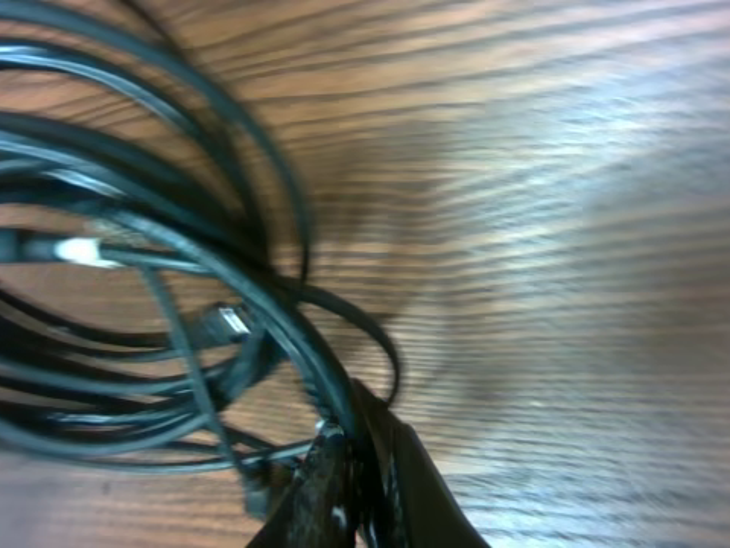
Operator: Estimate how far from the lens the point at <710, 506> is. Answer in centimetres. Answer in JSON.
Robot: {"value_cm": 12.7}
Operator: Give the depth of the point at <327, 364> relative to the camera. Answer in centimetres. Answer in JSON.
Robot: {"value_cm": 9.3}
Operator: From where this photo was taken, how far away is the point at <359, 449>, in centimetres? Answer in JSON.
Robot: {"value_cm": 8.7}
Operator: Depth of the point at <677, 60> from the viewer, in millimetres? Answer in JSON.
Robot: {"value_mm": 119}
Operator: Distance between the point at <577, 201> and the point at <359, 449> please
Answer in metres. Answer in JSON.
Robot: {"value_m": 0.091}
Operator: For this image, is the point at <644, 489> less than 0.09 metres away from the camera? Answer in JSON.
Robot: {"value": false}
